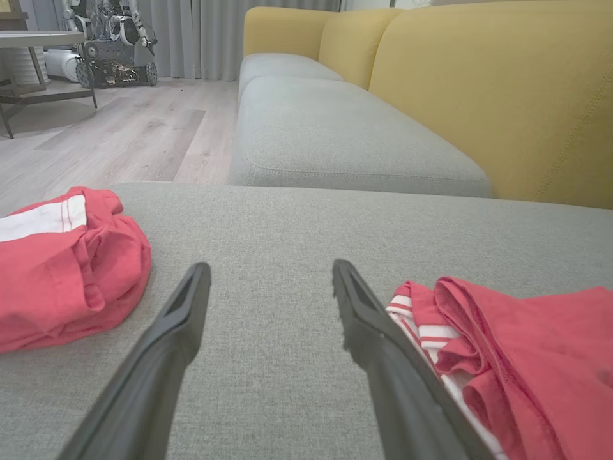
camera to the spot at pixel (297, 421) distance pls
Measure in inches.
Approx. 7.1 inches.
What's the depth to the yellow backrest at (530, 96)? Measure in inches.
Approx. 27.1 inches.
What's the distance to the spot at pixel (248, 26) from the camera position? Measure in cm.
Approx. 255.1 centimetres.
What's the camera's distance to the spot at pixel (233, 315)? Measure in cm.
Approx. 23.6 centimetres.
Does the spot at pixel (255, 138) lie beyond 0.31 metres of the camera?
Yep.
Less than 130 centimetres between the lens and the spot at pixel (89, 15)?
Nope.
